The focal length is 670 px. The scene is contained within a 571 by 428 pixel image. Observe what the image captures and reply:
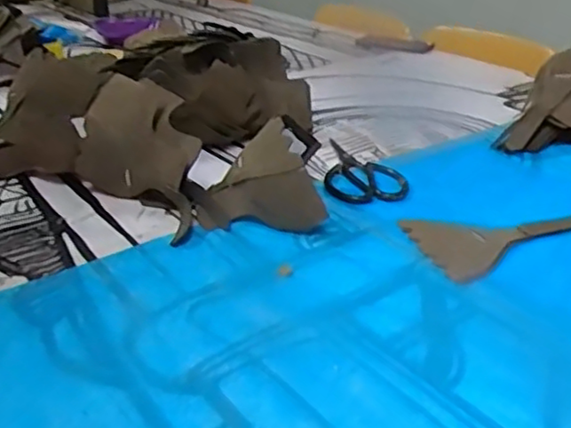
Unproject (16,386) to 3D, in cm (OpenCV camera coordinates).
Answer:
(-20.6, 13.3, 50.2)

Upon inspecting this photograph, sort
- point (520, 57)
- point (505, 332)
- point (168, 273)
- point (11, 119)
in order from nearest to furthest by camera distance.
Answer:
point (505, 332) < point (168, 273) < point (11, 119) < point (520, 57)

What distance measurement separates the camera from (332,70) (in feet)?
4.808

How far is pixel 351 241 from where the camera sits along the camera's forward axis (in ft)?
2.322

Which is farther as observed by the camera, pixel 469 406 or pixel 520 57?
pixel 520 57

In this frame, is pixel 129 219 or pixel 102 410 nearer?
pixel 102 410

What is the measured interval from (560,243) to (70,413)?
0.498m

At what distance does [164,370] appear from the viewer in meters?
0.523

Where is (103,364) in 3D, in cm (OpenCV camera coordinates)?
(-14.4, 11.9, 52.2)

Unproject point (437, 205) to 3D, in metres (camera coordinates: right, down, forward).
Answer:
(0.169, -0.009, 0.753)

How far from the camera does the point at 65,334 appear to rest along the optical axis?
55.8 centimetres

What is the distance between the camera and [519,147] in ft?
3.022

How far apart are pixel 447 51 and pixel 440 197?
0.869 metres

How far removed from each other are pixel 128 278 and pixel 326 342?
20.5cm

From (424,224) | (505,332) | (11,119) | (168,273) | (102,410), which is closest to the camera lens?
(102,410)

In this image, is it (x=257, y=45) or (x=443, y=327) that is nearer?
(x=443, y=327)

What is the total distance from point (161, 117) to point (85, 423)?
0.378 metres

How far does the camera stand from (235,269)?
2.125ft

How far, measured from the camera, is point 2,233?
716 millimetres

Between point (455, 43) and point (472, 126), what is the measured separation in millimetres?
613

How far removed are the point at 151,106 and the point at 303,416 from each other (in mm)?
405

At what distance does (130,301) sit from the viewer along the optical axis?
0.603 meters

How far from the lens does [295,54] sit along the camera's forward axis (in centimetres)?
144.8
